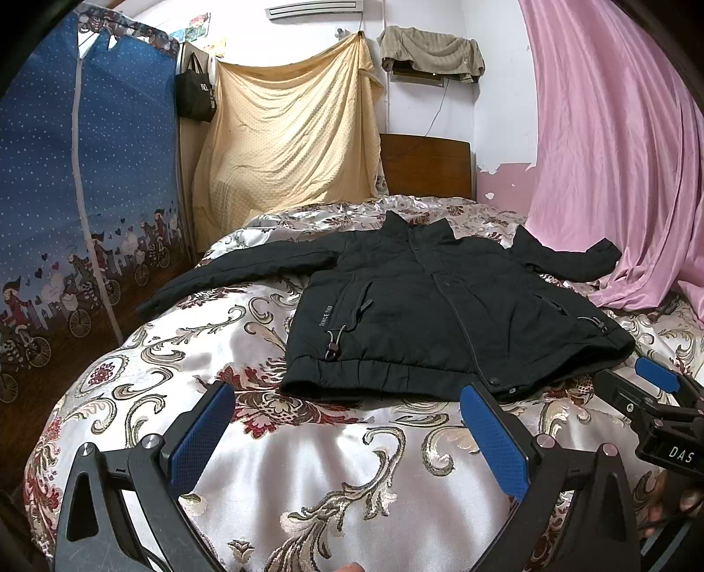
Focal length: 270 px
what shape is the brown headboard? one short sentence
It is roughly rectangular with a rounded top corner.

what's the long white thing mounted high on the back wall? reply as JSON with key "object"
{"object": "air conditioner"}

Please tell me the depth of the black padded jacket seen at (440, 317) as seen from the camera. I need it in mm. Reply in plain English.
The black padded jacket seen at (440, 317) is at a depth of 363 millimeters.

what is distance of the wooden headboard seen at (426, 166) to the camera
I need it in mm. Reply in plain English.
The wooden headboard seen at (426, 166) has a depth from the camera of 1758 millimeters.

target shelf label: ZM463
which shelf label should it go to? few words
Shelf ZM463

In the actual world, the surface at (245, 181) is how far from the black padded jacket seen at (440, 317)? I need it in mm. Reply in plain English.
The black padded jacket seen at (440, 317) lies at a distance from the surface at (245, 181) of about 1367 millimeters.

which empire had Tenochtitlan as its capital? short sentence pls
Tenochtitlan was the capital of the Aztec Empire.

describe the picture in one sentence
A black jacket lies spread out on a bed with a shiny floral cover, with blue-padded gripper jaws in the foreground and blue, yellow and pink fabrics hanging around the room.

